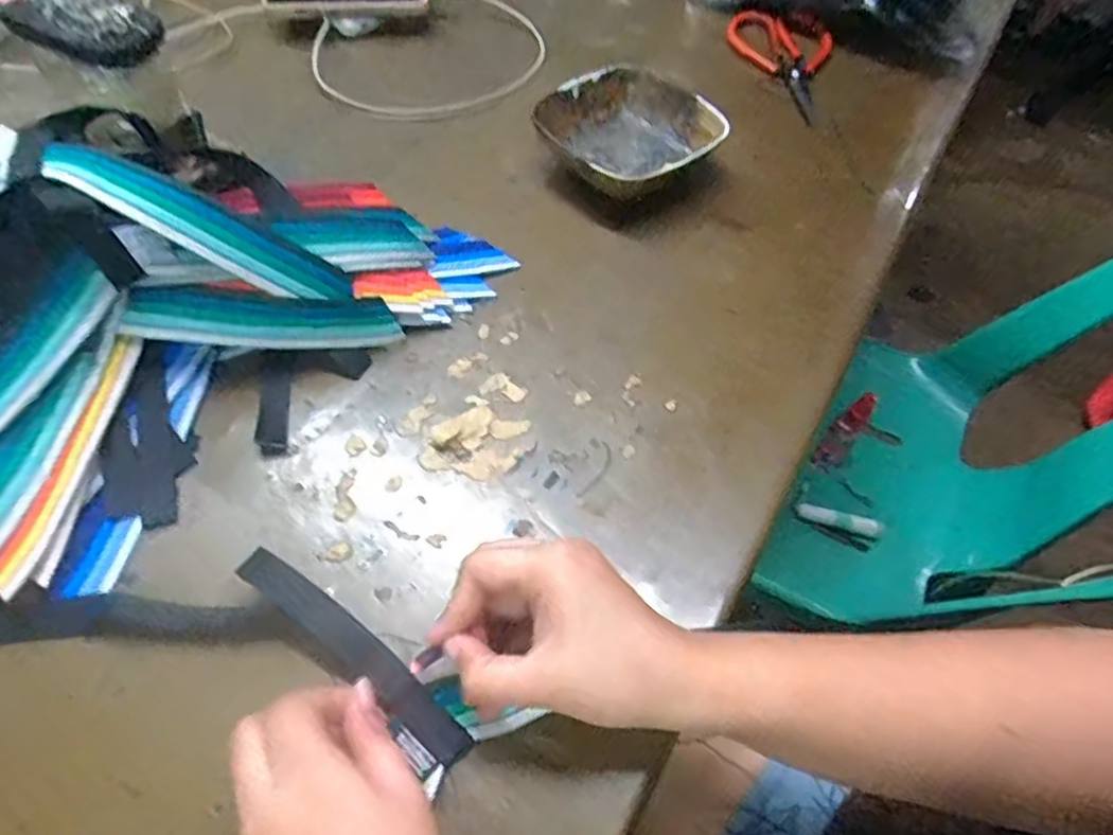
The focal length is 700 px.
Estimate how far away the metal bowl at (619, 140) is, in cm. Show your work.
Endpoints: (579, 178), (704, 96)
Real span ≈ 11.9 cm
Span in pixels = sqrt((704 - 579)^2 + (178 - 96)^2) = 149 px
Distance = focal length * real span / span in pixels = 700 * 11.9 / 149 = 55.9 cm
